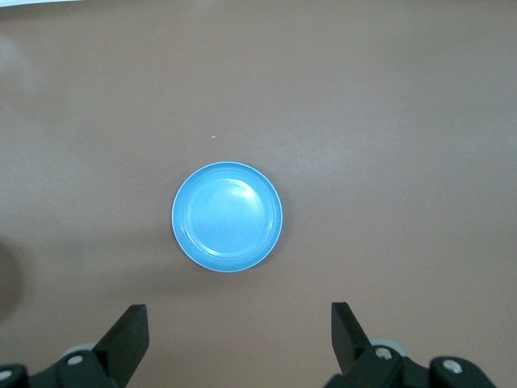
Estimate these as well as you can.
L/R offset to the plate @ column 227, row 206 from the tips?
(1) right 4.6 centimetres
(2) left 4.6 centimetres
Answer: 2
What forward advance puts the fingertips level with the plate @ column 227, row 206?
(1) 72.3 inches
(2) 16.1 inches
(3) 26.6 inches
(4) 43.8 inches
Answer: 2
